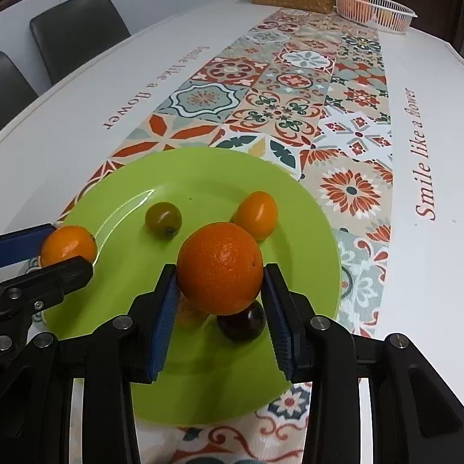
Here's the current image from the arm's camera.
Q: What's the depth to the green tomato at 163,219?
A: 19.5 centimetres, roughly.
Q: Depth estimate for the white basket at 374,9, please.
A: About 52.8 centimetres from the camera.
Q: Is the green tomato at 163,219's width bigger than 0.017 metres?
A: Yes
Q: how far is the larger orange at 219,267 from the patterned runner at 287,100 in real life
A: It comes to 28.3 centimetres.
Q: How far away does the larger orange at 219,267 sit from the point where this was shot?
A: Roughly 10.3 centimetres from the viewpoint.
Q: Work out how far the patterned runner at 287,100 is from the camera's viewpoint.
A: About 32.7 centimetres.
